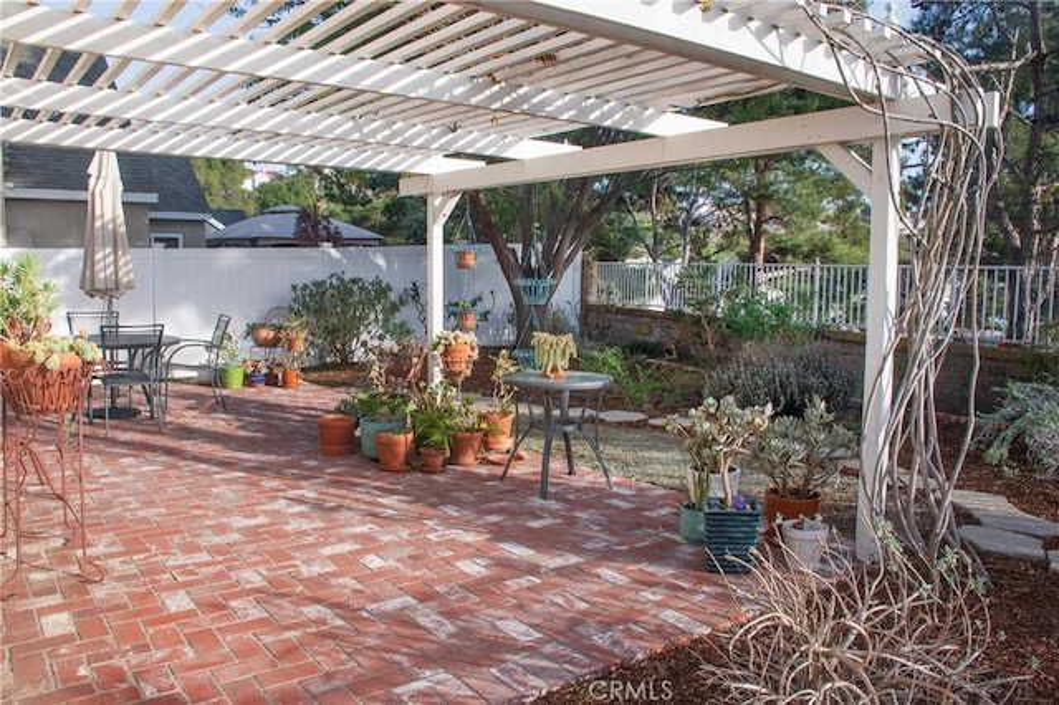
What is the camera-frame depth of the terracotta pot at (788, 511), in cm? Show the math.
Edge pixels: (763, 509), (820, 509)
Actual size across the line of sight ≈ 29.6 cm
Size in pixels = 820 - 763 = 57 px
Focal length ≈ 840 px
Distance = focal length × actual size / size in pixels = 840 × 29.6 / 57 = 436.2 cm
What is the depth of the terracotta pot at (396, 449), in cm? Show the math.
Edge pixels: (393, 431), (393, 472)
Actual size across the line of sight ≈ 27.4 cm
Size in pixels = 472 - 431 = 41 px
Distance = focal length × actual size / size in pixels = 840 × 27.4 / 41 = 561.4 cm
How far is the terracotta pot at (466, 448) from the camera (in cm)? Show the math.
Edge pixels: (466, 429), (466, 467)
Actual size across the line of sight ≈ 26.2 cm
Size in pixels = 467 - 429 = 38 px
Distance = focal length × actual size / size in pixels = 840 × 26.2 / 38 = 579.2 cm
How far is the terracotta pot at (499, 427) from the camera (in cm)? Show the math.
Edge pixels: (497, 410), (497, 451)
Actual size across the line of sight ≈ 31.0 cm
Size in pixels = 451 - 410 = 41 px
Distance = focal length × actual size / size in pixels = 840 × 31.0 / 41 = 635.1 cm
